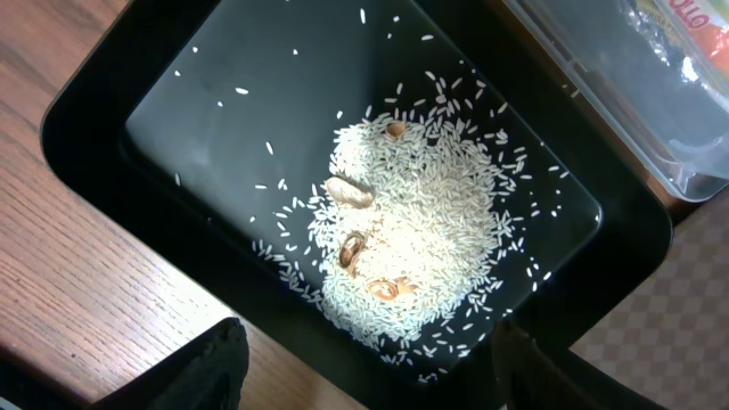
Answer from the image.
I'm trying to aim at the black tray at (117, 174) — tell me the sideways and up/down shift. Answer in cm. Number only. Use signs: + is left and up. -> (+13, +0)
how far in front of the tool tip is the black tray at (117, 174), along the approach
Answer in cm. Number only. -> 11
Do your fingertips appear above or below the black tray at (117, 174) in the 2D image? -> below
